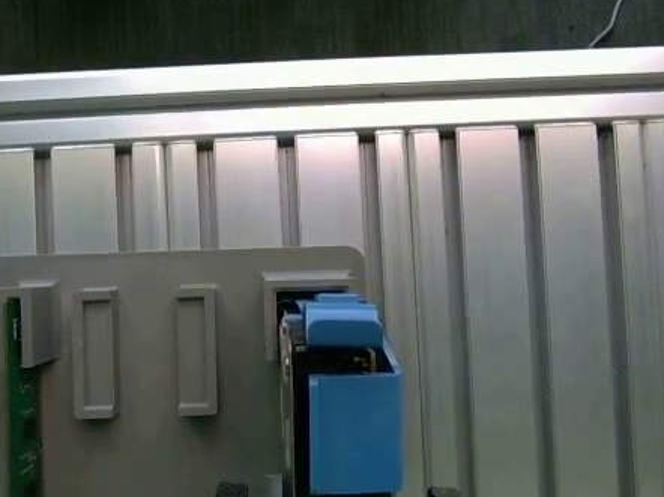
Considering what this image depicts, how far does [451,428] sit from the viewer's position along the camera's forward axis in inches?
11.49

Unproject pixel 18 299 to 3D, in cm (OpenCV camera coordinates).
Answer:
(-13.7, 2.2, 25.3)

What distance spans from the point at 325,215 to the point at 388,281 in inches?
1.75

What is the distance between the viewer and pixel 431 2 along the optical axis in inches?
45.41

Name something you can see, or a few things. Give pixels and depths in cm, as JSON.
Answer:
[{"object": "disk", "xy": [355, 434], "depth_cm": 12.9}]

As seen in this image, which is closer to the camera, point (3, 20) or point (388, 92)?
point (388, 92)

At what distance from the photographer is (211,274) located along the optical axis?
27.6cm

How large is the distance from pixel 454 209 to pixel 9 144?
0.722 ft

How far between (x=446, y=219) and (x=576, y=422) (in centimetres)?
11.8

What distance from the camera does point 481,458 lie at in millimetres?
292

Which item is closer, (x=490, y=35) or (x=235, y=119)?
(x=235, y=119)

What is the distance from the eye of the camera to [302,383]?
0.131 metres

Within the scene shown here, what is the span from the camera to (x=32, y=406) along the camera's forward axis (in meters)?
0.261

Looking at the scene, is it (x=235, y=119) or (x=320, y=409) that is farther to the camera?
(x=235, y=119)

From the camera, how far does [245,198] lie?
28.7cm

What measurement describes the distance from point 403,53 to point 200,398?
1.003 m

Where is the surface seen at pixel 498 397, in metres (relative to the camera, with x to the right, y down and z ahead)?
(0.081, 0.073, 0.294)

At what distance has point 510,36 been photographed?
1163 mm
